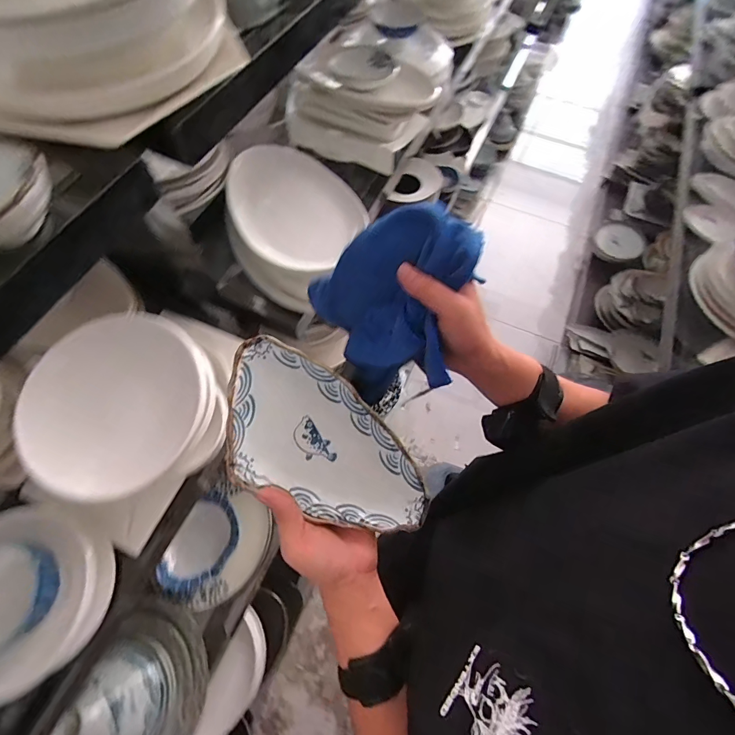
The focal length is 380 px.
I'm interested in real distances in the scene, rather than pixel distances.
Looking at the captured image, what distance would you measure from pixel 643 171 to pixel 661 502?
2461 millimetres

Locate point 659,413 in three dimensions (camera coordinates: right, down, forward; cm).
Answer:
(21.0, 3.3, 27.1)

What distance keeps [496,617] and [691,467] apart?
161 mm

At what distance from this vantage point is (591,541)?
238mm

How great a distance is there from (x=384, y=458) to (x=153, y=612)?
0.697 meters

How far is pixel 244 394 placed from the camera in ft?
1.166

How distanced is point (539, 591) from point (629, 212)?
2.293m

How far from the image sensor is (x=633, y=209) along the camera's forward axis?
1.913 meters

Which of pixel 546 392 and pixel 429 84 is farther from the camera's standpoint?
pixel 429 84

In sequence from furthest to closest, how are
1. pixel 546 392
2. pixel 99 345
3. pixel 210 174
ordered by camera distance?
pixel 210 174 > pixel 99 345 > pixel 546 392

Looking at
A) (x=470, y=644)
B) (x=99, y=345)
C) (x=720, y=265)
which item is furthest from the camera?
(x=720, y=265)

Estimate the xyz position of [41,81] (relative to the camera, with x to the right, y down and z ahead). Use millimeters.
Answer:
(-320, -281, 369)

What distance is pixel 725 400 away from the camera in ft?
0.799

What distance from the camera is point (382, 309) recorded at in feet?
1.217

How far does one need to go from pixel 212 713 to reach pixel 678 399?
3.925 feet

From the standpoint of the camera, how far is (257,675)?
1007 mm

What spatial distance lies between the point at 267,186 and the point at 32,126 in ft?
1.419

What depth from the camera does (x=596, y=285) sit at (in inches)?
68.04

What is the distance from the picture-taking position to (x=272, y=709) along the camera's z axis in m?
1.195

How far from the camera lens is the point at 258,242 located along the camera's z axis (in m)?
0.691

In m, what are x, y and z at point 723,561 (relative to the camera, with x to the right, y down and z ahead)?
(0.174, 0.095, 0.184)

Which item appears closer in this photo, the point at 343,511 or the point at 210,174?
the point at 343,511

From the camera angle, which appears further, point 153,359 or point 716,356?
point 716,356
